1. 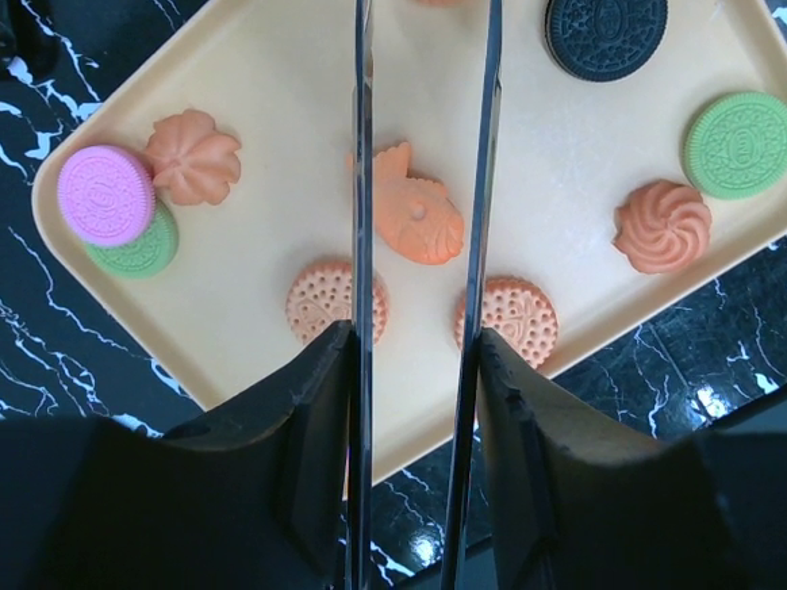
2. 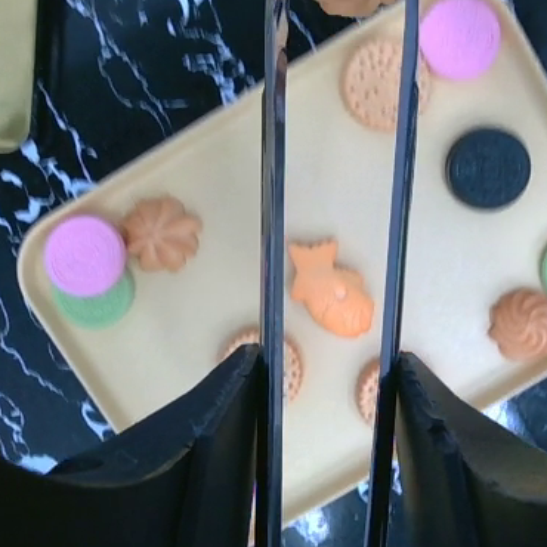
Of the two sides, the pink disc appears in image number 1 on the left.
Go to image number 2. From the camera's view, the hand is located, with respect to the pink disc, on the left.
